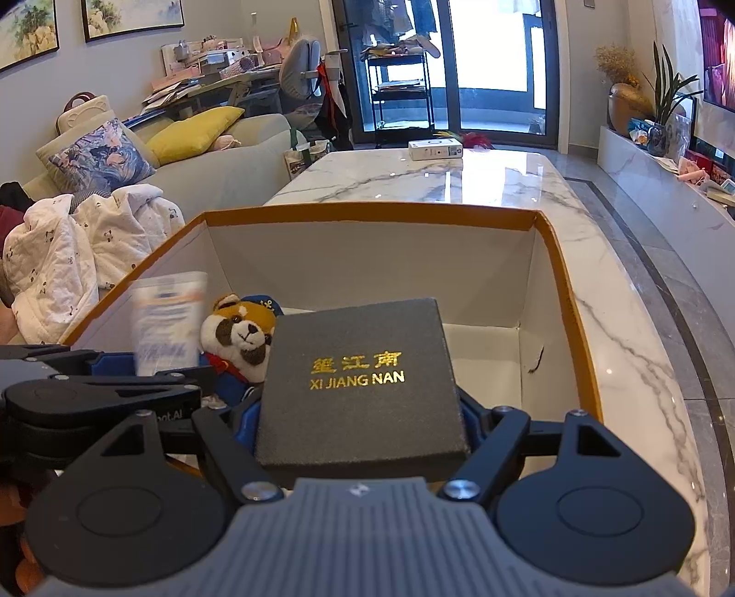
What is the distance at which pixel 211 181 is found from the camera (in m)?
1.00

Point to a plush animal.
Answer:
(239, 335)

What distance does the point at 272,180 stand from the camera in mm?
1280

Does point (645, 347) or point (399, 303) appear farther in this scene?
point (645, 347)

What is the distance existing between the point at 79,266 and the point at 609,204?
2141 millimetres

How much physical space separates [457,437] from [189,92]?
6.707 ft

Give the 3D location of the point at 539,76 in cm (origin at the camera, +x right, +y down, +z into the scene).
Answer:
(138.7, -185.3, 198.5)

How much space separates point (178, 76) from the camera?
1427mm

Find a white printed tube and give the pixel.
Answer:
(168, 322)

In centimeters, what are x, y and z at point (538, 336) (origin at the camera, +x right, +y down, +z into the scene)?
(11.2, 1.6, 20.0)

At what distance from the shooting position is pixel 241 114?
1417mm

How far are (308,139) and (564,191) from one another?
1.43m

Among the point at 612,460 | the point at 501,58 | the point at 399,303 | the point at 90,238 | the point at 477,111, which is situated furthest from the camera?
the point at 477,111

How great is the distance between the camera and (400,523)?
0.156 ft

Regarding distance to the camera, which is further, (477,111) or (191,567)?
(477,111)

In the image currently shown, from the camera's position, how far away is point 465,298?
27.5cm

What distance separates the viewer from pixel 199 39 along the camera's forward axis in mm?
1579

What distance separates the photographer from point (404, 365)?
0.386 ft

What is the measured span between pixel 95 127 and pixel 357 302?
1.44m
